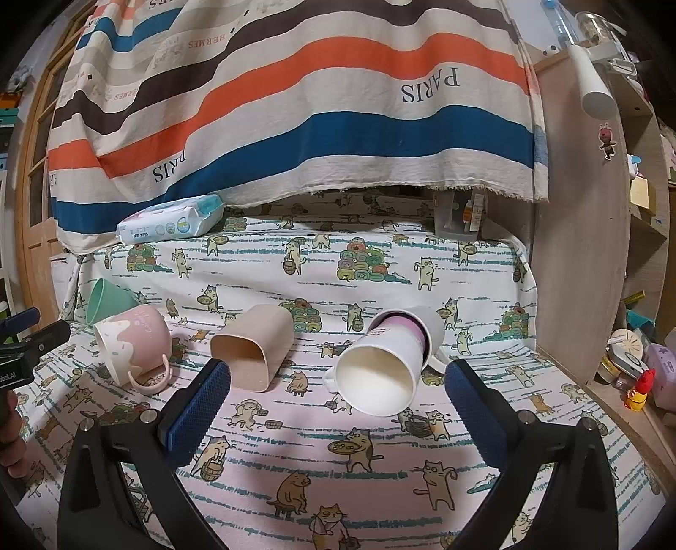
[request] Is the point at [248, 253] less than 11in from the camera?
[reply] No.
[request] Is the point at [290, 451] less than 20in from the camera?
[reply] Yes.
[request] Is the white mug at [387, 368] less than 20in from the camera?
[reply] Yes.
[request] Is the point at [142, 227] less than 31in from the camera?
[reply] Yes.
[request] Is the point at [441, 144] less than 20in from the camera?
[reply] Yes.
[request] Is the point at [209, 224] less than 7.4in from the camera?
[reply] No.
